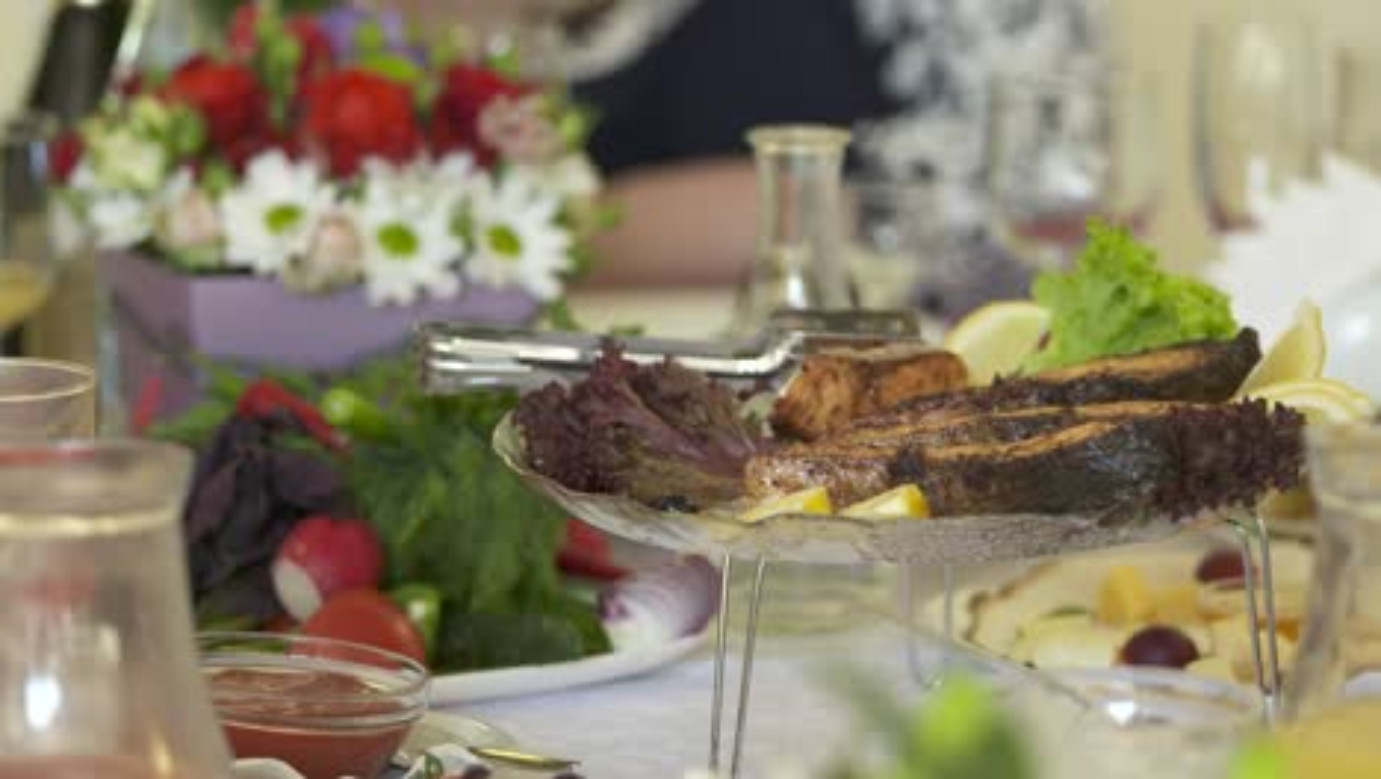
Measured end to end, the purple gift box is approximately 23 centimetres.
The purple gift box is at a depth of 213 centimetres.
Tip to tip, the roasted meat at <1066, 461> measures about 20 centimetres.
